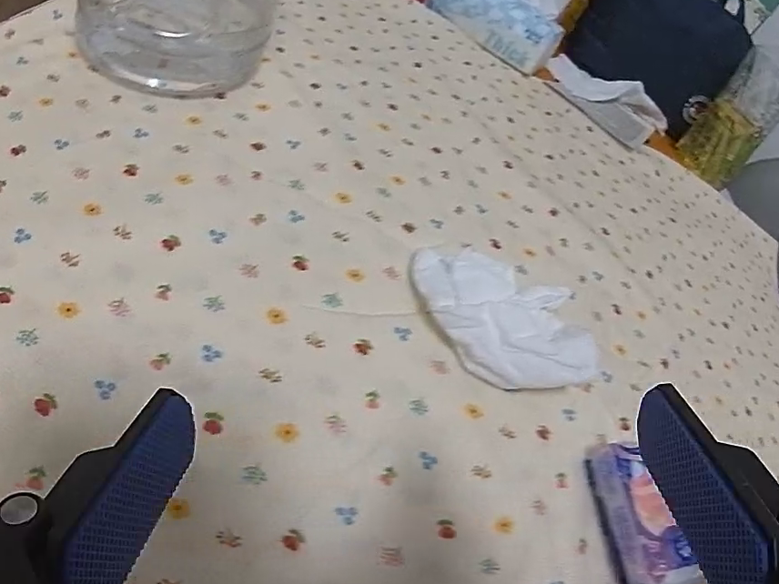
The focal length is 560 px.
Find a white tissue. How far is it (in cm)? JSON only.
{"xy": [501, 328], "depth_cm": 24.1}
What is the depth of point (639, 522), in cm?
19.7
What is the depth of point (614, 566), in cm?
19.6
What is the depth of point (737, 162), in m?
0.613
